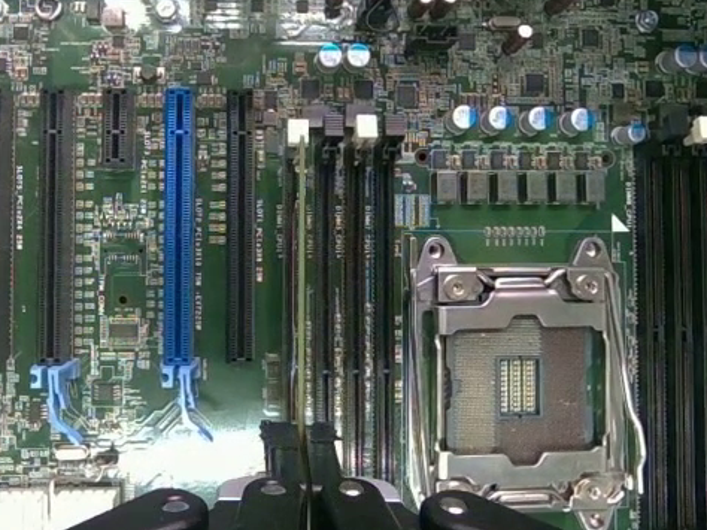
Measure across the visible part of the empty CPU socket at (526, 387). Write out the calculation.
Real size ≈ 8.2 cm
Endpoints: (513, 265), (539, 500)
Size in the image = √((539 − 513)² + (500 − 265)²) = 236 px
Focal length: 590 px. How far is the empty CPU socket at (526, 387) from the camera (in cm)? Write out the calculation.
Distance from the camera = focal length × real size ÷ size in the image = 590 × 8.2 ÷ 236 = 20.5 cm
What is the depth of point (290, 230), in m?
0.205
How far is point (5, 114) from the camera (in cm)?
20.0
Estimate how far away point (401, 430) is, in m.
0.204
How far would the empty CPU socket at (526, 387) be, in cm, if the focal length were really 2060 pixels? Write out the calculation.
Distance from the camera = focal length × real size ÷ size in the image = 2060 × 8.2 ÷ 236 = 71.6 cm
